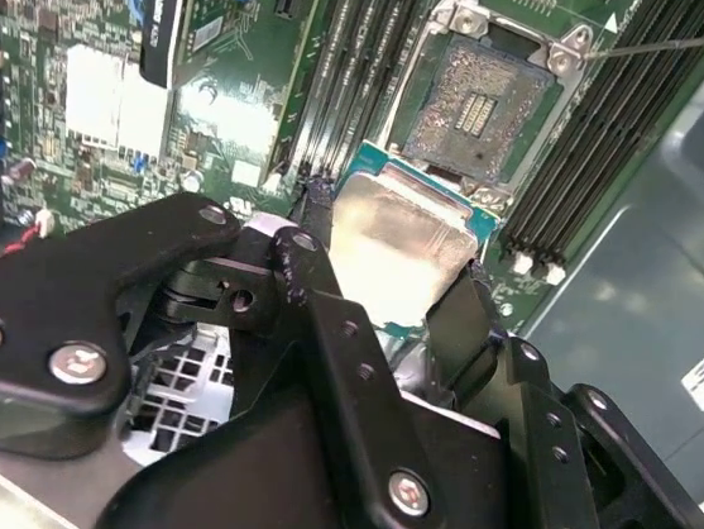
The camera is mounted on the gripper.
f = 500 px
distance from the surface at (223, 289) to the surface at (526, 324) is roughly 9.7 inches
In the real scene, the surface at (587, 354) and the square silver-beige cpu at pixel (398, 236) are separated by 6.4 inches, point to point.
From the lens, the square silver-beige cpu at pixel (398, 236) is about 5.5 inches away.
